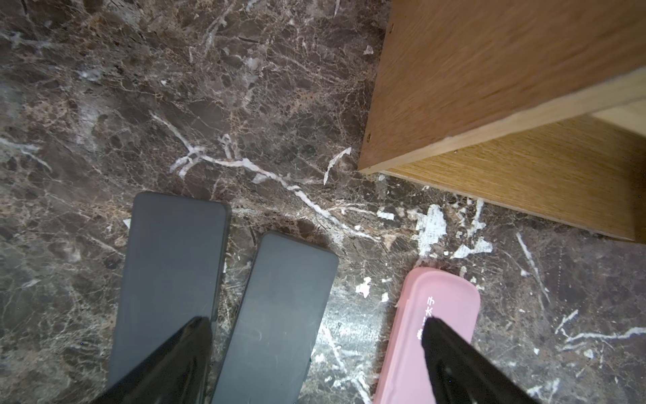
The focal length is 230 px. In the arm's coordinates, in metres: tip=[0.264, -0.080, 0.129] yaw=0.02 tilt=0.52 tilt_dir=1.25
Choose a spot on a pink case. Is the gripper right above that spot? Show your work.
Pink case: at (440, 295)
Where the gripper would land: (295, 269)
Gap right in the image ~ 0.137 m
Gap up in the image ~ -0.031 m
Image right, in the arm's axes = (cos(yaw), sin(yaw)) = (cos(0.02), sin(0.02)) = (1.000, 0.020)
Image up, in the arm's axes = (-sin(yaw), cos(yaw)) = (-0.020, 1.000)
Move = gap right * image right + gap up * image up = 0.137 * (1.000, 0.020) + (-0.031) * (-0.020, 1.000) = (0.138, -0.028) m
New position = tip + move = (0.264, -0.080) + (0.138, -0.028) = (0.402, -0.108) m
Distance to move = sqrt(0.138**2 + (-0.028)**2) = 0.141 m
Lined up (within 0.02 m)? 0.141 >= 0.02, so no
